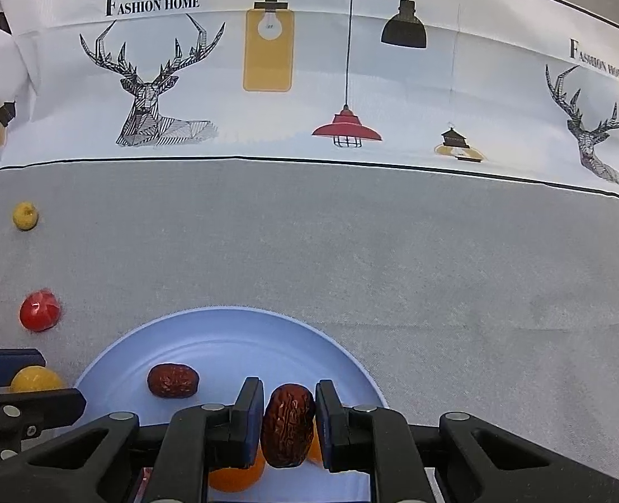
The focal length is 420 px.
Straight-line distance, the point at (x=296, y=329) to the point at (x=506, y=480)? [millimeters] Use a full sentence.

The 3D distance between the point at (x=296, y=329) and the point at (x=506, y=480) comes to 217 millimeters.

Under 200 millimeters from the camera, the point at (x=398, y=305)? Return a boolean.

False

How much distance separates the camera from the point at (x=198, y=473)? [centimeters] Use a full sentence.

From where the picture was taken, the point at (x=198, y=473) is about 6.5 centimeters away.

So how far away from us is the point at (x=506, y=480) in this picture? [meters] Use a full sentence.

From where the picture was taken, the point at (x=506, y=480) is about 0.059 meters away.

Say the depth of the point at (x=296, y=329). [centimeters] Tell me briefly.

The point at (x=296, y=329) is at a depth of 27.1 centimeters.

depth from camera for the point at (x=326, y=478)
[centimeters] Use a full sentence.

From where the picture was taken, the point at (x=326, y=478) is about 21.6 centimeters away.

